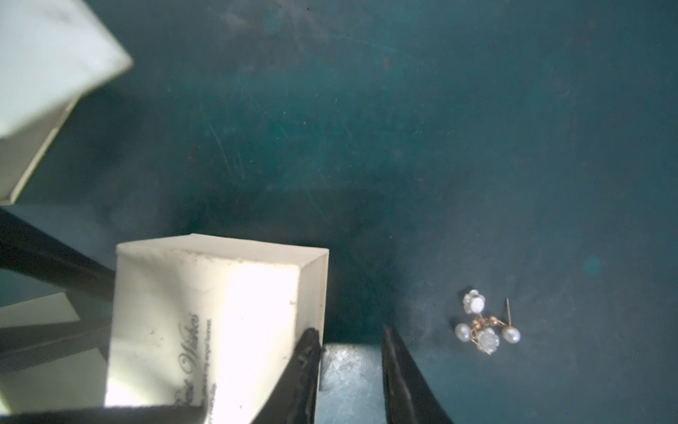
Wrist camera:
If the gripper needs to reach the pearl @ (512, 334), does it go right or left from the camera's viewpoint? Right.
Would the test x < width / 2 evaluate to true for the pearl @ (512, 334)? No.
